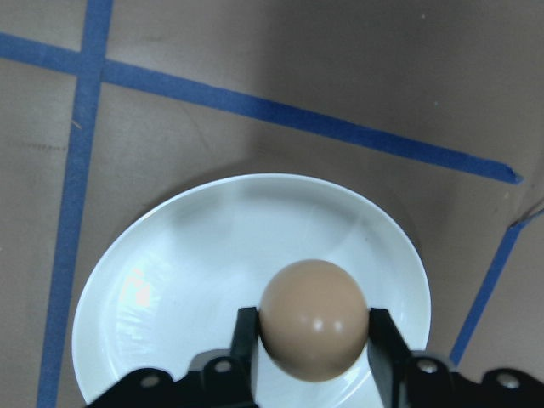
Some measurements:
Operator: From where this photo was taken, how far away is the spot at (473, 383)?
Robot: 10.1 centimeters
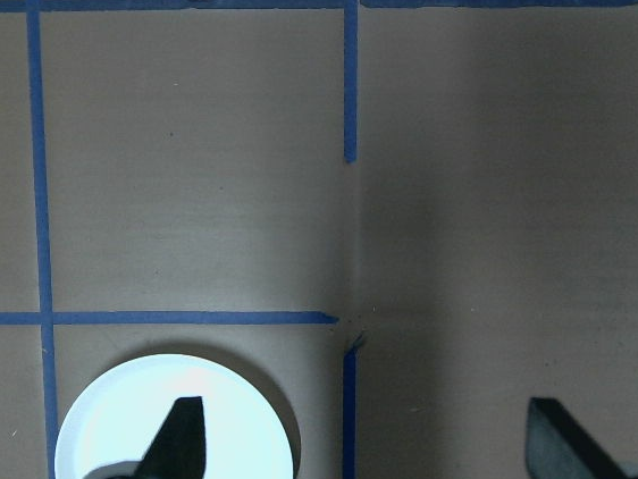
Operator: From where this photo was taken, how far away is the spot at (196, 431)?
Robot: 13.5 centimeters
